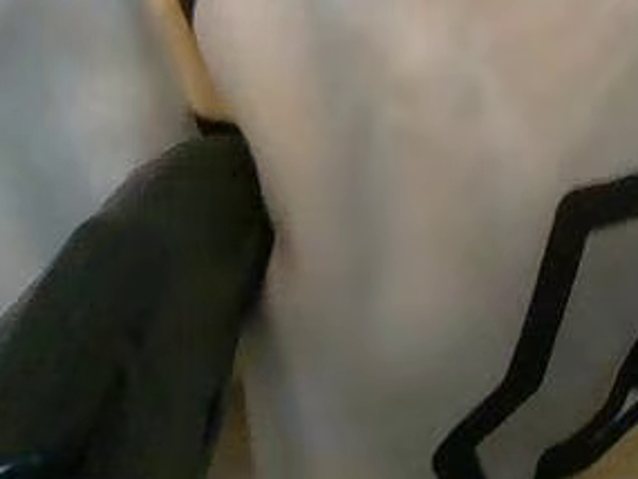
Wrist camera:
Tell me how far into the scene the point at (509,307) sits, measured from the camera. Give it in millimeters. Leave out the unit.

95

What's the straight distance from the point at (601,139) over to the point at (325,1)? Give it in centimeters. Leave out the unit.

3.0

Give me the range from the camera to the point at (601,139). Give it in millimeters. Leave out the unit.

86

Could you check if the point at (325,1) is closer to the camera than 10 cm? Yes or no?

yes

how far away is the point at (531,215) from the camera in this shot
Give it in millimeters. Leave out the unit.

89

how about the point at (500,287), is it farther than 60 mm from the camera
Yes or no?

yes

